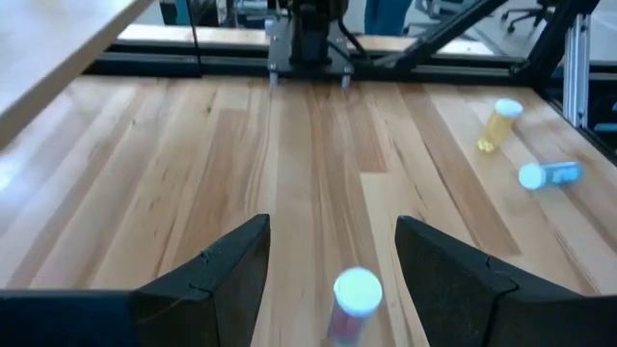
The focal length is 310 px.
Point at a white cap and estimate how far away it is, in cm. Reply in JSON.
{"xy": [356, 296], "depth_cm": 17.6}
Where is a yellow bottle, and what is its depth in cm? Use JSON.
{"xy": [499, 122], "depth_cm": 34.4}
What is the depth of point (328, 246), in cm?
26.7
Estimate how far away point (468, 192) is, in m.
0.323
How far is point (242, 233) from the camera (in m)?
0.087
